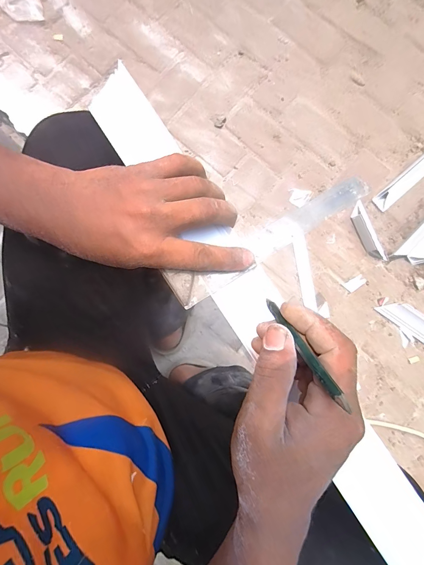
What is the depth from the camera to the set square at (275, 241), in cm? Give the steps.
Opposite edges: (171, 290), (359, 180)
Actual size parallel to the image plane ≈ 22.1 cm
Apparent size = sqrt((359 - 171)^2 + (290 - 180)^2) = 218 px
Focal length ≈ 300 px
Distance from the camera = focal length * actual size / apparent size = 300 * 22.1 / 218 = 30.4 cm
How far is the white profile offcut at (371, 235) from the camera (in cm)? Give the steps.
Opposite edges: (357, 201), (385, 261)
Actual size parallel to the image plane ≈ 17.1 cm
Apparent size = sqrt((385 - 357)^2 + (261 - 201)^2) = 66 px
Distance from the camera = focal length * actual size / apparent size = 300 * 17.1 / 66 = 77.7 cm
